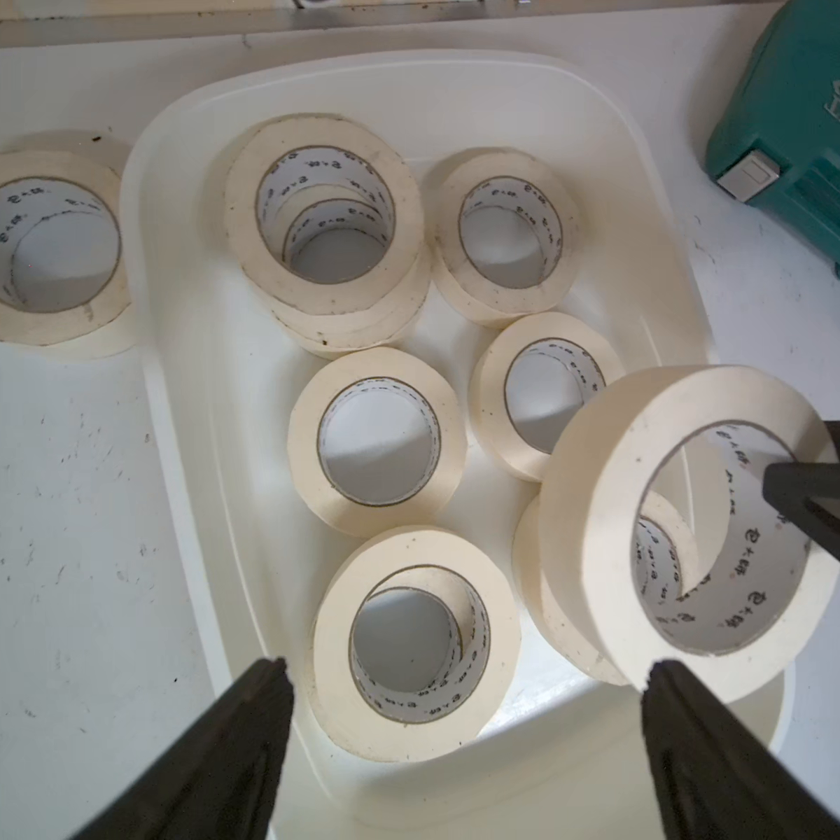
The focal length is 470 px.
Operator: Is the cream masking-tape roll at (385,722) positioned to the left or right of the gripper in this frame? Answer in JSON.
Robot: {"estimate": "left"}
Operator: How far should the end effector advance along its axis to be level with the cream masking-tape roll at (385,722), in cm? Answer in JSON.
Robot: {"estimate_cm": 9.5}
